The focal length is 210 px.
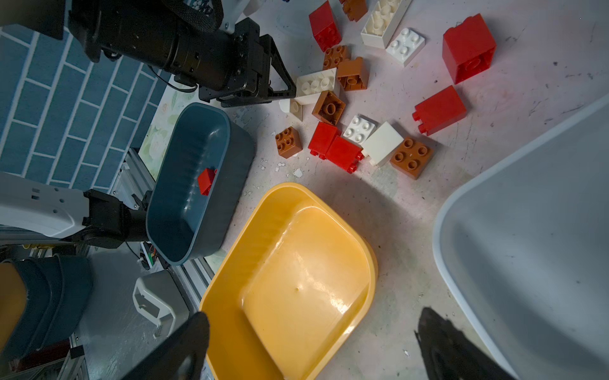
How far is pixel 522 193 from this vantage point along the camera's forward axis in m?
0.195

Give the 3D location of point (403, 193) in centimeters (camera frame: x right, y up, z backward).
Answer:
(10.8, 0.5, -24.6)

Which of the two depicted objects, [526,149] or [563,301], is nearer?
[526,149]

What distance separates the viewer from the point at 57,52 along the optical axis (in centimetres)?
46.0

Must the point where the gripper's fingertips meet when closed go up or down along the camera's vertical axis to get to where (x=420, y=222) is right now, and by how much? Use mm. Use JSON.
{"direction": "up", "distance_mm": 25}

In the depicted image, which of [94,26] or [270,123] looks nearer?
[94,26]

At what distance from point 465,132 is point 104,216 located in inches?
21.23

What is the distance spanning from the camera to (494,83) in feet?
0.715

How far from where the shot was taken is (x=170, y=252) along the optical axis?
0.361 m

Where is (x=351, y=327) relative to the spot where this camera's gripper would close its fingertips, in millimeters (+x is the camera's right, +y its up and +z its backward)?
(39, -59, -99)

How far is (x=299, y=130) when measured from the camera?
1.092 feet

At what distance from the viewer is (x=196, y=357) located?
83 millimetres

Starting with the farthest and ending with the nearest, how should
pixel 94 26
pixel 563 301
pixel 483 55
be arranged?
pixel 483 55, pixel 563 301, pixel 94 26

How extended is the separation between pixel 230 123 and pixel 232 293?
23.4 centimetres

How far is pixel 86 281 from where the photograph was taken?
1.993ft

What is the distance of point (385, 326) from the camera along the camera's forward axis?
238mm

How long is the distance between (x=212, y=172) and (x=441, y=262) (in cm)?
38.6

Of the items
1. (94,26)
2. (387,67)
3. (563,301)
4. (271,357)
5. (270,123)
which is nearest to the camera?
(94,26)

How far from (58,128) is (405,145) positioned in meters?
0.770

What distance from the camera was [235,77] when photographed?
218 mm

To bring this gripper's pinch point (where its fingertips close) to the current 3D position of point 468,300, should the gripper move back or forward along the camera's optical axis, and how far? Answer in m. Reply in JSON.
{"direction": "forward", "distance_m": 0.064}

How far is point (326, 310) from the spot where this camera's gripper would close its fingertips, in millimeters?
195

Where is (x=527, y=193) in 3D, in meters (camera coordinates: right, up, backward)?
(0.196, 0.004, -0.193)

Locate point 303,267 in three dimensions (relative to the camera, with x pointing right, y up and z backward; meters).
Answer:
(-0.007, -0.089, -0.292)

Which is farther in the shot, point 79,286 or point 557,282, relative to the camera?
point 79,286

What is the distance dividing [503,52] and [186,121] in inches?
17.88

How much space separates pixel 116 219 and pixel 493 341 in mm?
528
